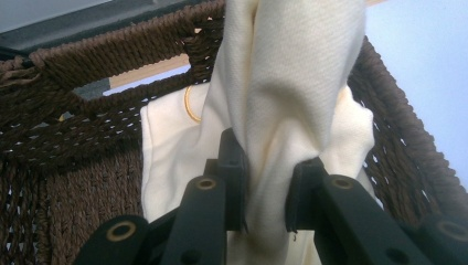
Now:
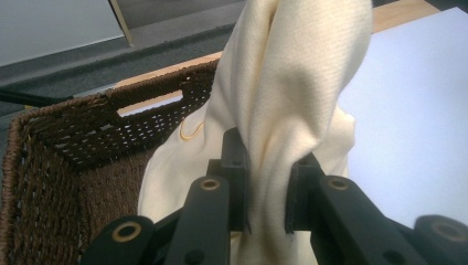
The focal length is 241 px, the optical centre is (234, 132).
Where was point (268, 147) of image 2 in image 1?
moved
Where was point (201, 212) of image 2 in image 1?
on the gripper
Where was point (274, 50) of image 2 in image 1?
moved
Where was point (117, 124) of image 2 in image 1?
[81, 112]
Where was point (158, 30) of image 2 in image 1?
out of view
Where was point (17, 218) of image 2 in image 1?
out of view
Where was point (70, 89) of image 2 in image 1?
hidden
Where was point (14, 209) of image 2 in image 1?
out of view
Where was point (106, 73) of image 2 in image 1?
hidden
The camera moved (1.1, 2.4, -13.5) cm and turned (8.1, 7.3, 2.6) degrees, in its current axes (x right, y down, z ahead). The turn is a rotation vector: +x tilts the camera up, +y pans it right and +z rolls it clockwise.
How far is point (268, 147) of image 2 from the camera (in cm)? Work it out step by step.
Same point in image 1: it moved, so can't triangulate
Estimated depth ≈ 8.5 cm
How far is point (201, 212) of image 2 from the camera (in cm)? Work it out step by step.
Same point in image 1: it moves with the camera, so can't triangulate
Estimated depth ≈ 6.1 cm
